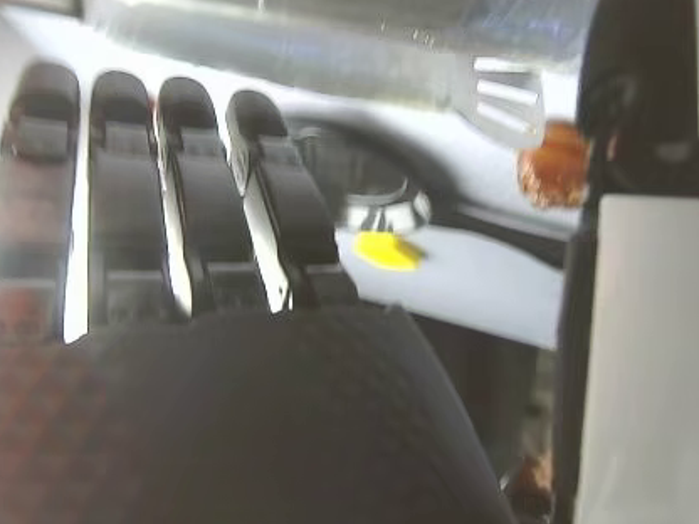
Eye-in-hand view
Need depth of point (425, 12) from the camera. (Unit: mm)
Around 95mm.
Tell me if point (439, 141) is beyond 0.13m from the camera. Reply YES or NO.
YES
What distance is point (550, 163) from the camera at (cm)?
Roughly 24.7cm from the viewpoint.
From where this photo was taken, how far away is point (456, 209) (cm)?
36.7cm or so.
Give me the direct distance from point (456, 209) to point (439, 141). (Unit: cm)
Roughly 7.2cm in a straight line.
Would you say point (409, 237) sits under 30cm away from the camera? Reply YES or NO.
NO
